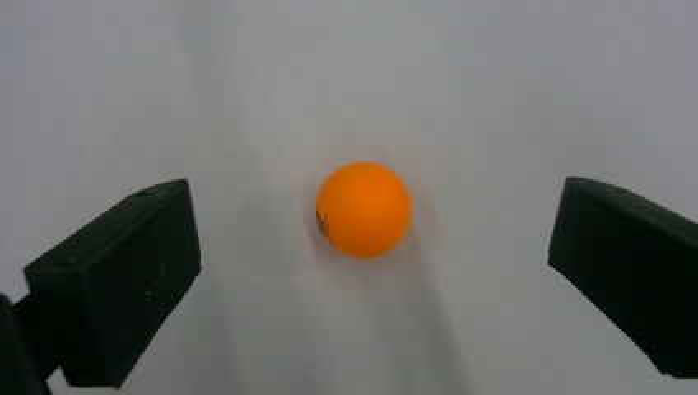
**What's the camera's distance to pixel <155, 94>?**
7.1 inches

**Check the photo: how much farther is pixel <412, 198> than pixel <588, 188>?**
3.8 inches

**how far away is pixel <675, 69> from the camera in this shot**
7.6 inches

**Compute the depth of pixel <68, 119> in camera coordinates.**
6.9 inches

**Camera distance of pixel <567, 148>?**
7.2 inches

